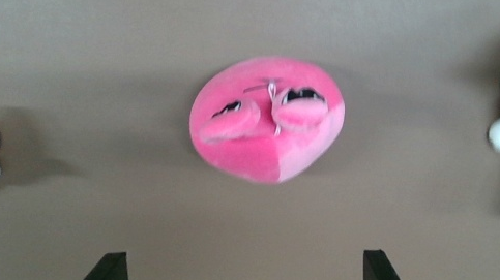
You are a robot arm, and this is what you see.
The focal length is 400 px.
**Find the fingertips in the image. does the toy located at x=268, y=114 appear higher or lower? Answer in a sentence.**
The toy located at x=268, y=114 is higher in the image.

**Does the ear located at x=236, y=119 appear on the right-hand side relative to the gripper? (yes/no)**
No.

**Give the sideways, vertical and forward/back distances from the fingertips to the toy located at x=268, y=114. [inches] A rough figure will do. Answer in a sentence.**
My fingers reach the toy located at x=268, y=114 once I move 0 in right, 1 in up and 10 in forward.

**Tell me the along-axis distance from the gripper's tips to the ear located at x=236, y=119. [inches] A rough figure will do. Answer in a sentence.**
The forward distance from the fingertips along the tool axis to the ear located at x=236, y=119 is 9 in.

